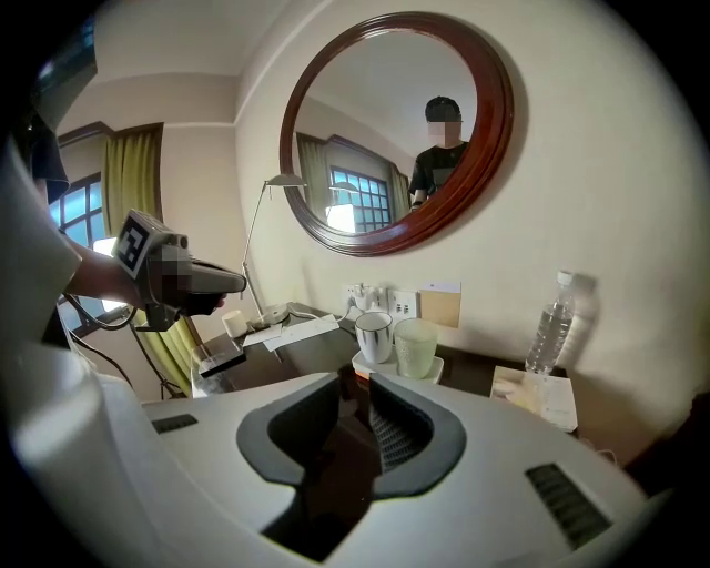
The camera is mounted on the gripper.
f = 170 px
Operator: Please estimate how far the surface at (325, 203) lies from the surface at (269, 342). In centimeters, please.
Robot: approx 52.5 cm
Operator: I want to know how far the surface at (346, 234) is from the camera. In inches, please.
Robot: Estimated at 19.4 in.
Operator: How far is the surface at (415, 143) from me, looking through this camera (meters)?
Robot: Depth: 0.293 m.
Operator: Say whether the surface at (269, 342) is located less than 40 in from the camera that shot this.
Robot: Yes.
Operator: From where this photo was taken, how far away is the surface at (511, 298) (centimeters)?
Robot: Looks like 27.6 cm.
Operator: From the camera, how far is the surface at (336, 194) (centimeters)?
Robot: The camera is 48.8 cm from the surface at (336, 194).
